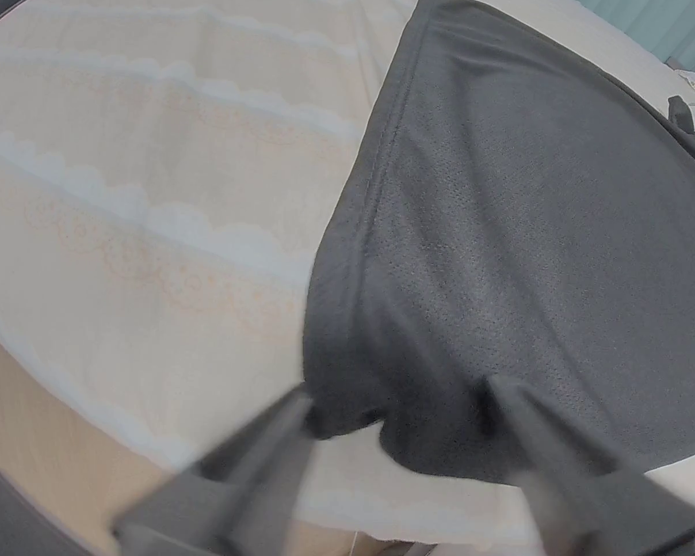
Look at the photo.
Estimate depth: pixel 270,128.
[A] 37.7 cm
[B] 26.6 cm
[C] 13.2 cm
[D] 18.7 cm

[C] 13.2 cm

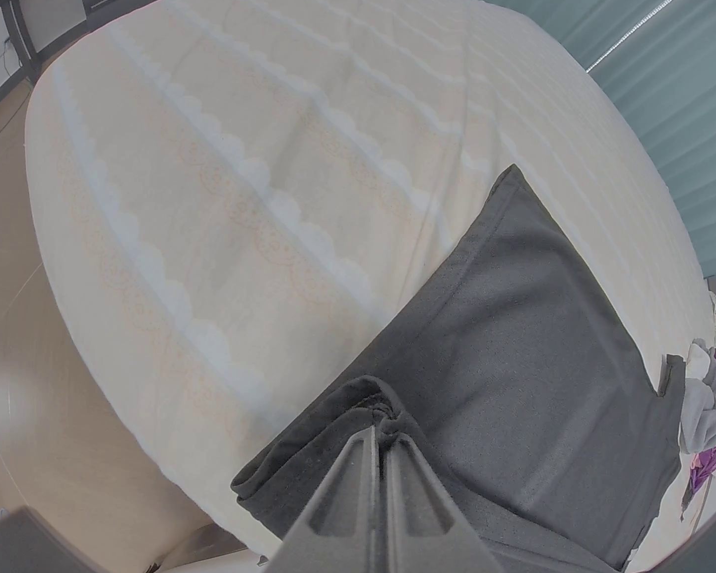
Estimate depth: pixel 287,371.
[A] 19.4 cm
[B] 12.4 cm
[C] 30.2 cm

[B] 12.4 cm

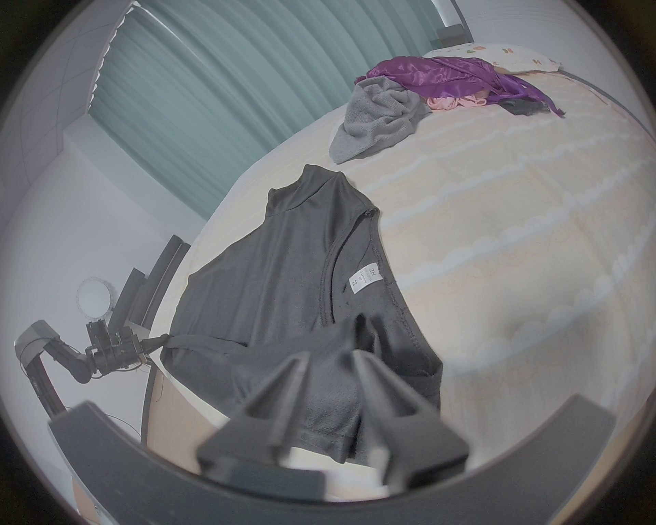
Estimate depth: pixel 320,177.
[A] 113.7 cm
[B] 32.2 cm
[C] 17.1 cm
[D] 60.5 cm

[B] 32.2 cm

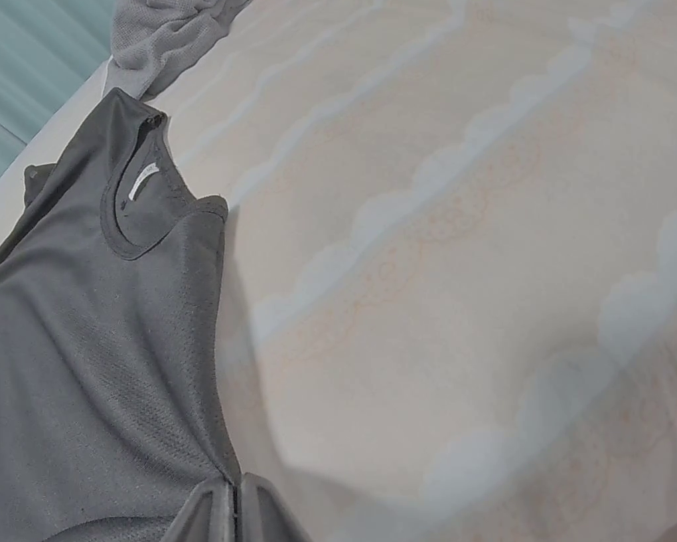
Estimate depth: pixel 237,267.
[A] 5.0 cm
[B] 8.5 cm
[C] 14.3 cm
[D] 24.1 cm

[C] 14.3 cm

